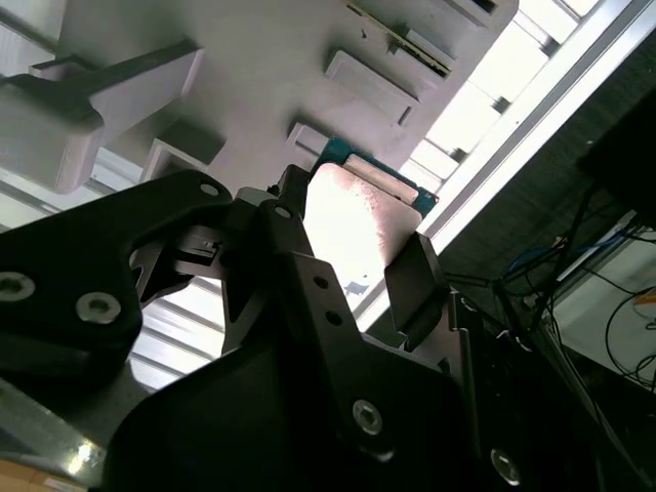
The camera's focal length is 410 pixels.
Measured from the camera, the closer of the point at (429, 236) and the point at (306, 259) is the point at (306, 259).
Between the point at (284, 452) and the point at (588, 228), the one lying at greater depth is the point at (588, 228).
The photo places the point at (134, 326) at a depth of 2.6 in.
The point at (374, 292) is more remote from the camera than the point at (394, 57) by 4.1 in.
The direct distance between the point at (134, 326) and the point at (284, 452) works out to 1.2 in.
